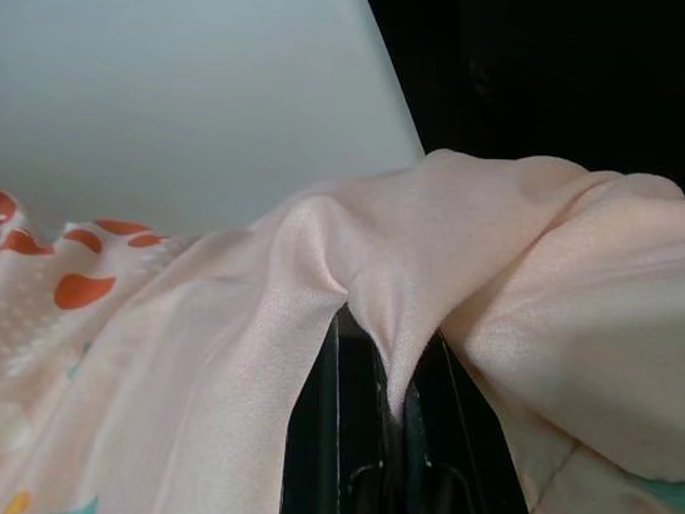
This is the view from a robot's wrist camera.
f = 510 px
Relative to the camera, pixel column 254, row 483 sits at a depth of nine centimetres.
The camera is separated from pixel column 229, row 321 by fourteen centimetres.
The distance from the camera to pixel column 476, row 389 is eight centimetres.
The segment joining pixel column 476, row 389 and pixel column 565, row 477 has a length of three centimetres.
